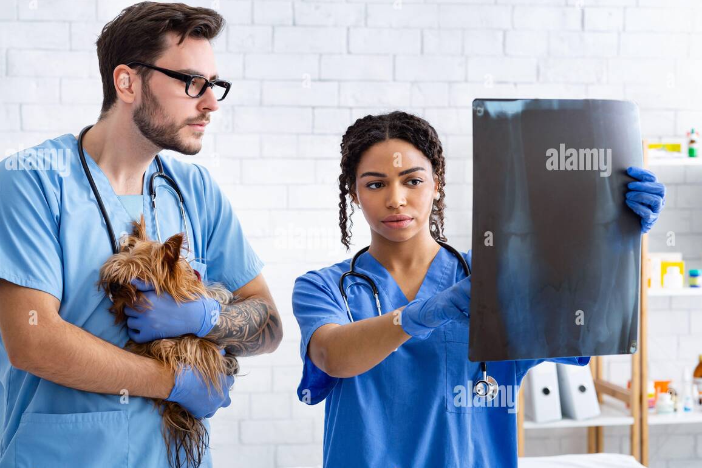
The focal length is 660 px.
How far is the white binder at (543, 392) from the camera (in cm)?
297.3
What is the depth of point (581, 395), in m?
2.996
